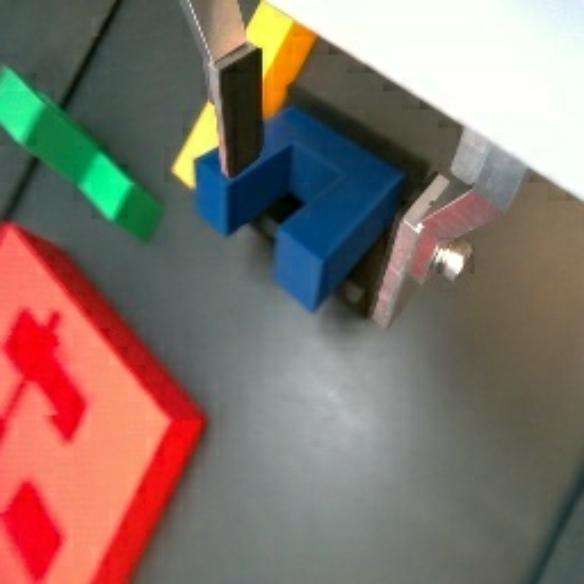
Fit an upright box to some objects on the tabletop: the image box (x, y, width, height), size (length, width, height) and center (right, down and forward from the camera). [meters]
- green block: [80, 153, 82, 87], [0.054, 0.032, 0.045], [-0.155, -0.063, 0.328] m

